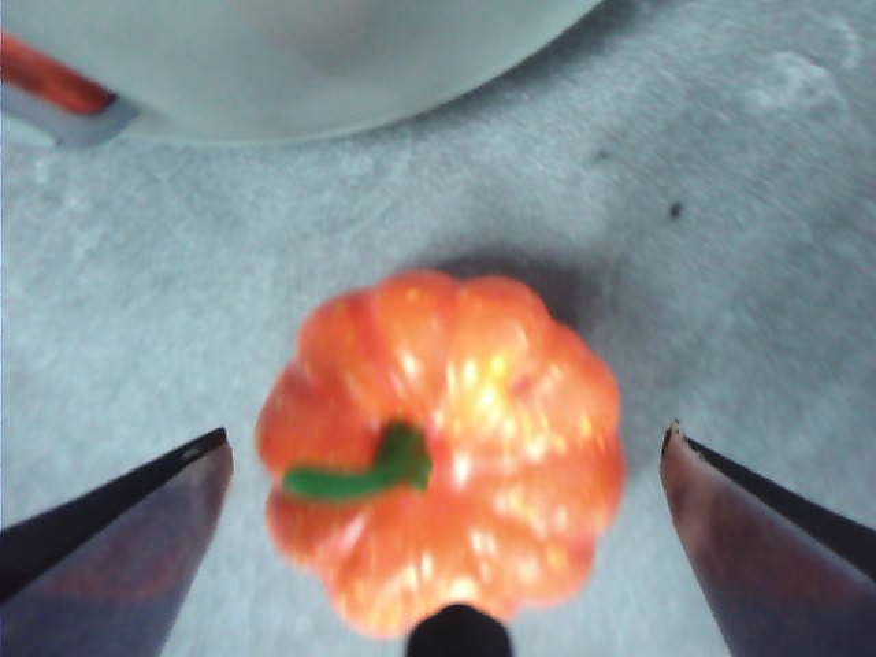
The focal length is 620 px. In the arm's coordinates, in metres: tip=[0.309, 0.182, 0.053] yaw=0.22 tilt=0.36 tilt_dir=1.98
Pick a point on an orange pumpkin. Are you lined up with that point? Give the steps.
Orange pumpkin: pixel (435, 434)
Where the gripper would land: (448, 445)
Error right in the picture ≈ -0.001 m
Error up in the picture ≈ 0.004 m
Picture right, in the arm's axes = (cos(yaw), sin(yaw)) = (cos(0.22), sin(0.22)) = (0.976, 0.218)
Picture up, in the arm's axes = (-sin(yaw), cos(yaw)) = (-0.218, 0.976)
Move = error right × picture right + error up × picture up = -0.001 × (0.976, 0.218) + 0.004 × (-0.218, 0.976) = (-0.002, 0.004) m
New position = tip + move = (0.309, 0.182) + (-0.002, 0.004) = (0.307, 0.186) m
Distance to move = √((-0.002)² + 0.004²) = 0.004 m
Lined up (within 0.02 m)? 0.004 < 0.02, so yes
